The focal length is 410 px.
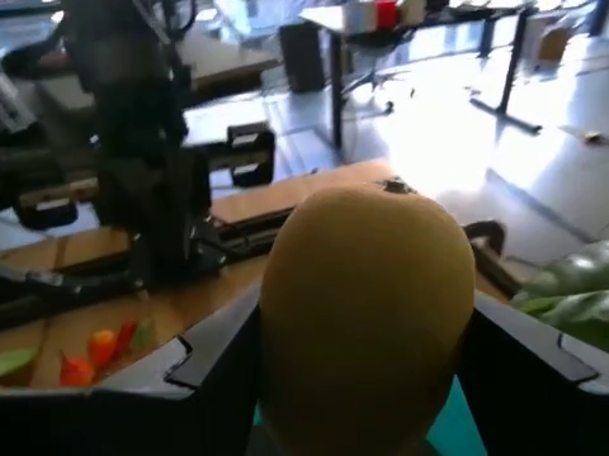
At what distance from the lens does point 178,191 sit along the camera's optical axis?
272 millimetres

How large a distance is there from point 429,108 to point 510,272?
2.949 meters

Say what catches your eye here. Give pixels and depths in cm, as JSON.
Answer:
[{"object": "tan fruit", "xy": [367, 310], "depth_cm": 7.9}]

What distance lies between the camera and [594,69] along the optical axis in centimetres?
359.8

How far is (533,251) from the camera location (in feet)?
5.912

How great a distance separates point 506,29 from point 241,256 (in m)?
4.215

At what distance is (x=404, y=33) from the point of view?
2109 mm

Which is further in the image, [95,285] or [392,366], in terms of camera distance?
[95,285]

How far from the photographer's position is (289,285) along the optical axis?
0.278 ft

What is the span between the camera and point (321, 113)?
3212 millimetres

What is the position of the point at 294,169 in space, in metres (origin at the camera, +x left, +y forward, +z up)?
(0.054, 2.539, 0.362)

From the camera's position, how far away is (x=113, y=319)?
515mm

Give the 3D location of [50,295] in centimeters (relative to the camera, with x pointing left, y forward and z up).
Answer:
(31.2, 51.7, -8.4)

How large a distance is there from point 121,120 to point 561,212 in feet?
7.342

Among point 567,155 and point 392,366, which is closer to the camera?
point 392,366

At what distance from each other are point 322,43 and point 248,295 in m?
3.564

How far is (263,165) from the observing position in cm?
33.6

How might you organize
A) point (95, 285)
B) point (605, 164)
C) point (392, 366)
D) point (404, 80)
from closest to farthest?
point (392, 366) → point (95, 285) → point (605, 164) → point (404, 80)
